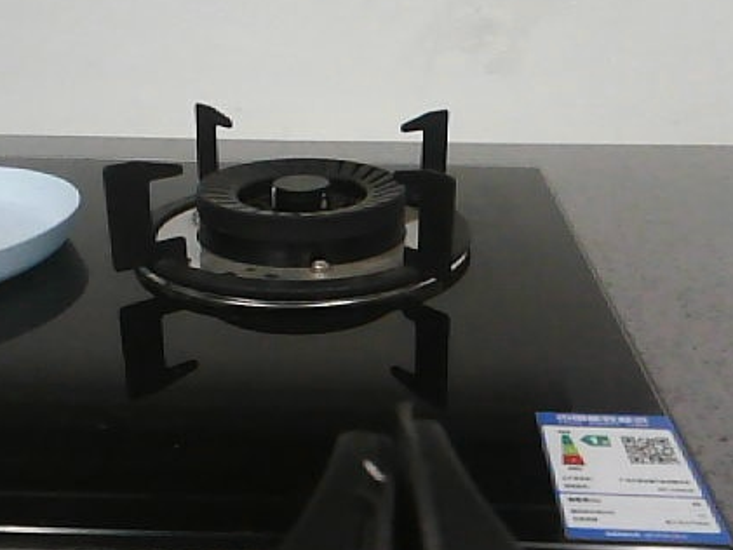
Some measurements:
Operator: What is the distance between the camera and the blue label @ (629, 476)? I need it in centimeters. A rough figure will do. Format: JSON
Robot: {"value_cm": 26}
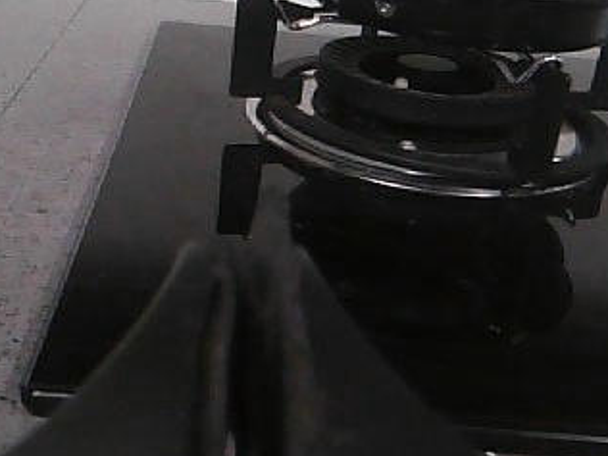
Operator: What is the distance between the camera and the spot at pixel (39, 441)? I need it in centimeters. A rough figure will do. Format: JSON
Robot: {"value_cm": 7}
